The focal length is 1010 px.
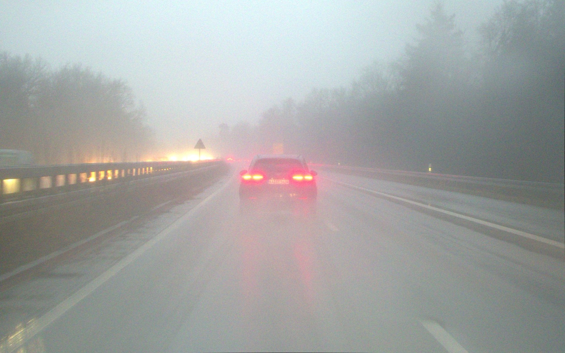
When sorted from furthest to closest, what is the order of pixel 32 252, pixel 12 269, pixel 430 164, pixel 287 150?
pixel 430 164 > pixel 287 150 > pixel 32 252 > pixel 12 269

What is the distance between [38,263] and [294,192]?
10.3 meters

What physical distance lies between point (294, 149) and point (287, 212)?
4.68ft

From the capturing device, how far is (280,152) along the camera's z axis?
74.5 feet

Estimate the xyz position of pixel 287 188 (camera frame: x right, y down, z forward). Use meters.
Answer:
(0.16, 0.36, 22.71)

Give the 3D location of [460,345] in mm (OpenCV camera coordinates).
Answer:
(1471, 1397, 8215)

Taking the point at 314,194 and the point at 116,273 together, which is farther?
the point at 314,194

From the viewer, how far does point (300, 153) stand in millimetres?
22762

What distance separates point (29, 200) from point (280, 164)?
22.2ft

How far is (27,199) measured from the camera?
1745 centimetres

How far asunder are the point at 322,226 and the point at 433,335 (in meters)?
14.0

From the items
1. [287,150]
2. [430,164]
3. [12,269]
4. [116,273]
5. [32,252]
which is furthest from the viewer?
[430,164]

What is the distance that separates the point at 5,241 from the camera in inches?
500

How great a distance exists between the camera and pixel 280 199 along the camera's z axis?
74.6 feet

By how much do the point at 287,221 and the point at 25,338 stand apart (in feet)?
47.1

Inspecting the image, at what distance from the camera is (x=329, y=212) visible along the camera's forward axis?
22878 millimetres

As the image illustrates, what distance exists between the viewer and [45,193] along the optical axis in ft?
61.6

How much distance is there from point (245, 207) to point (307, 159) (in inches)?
68.8

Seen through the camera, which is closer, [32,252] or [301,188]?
[32,252]

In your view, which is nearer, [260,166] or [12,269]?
[12,269]

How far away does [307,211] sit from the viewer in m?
22.6

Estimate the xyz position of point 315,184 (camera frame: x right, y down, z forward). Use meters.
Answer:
(0.79, 0.25, 22.77)

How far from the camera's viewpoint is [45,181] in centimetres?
1895
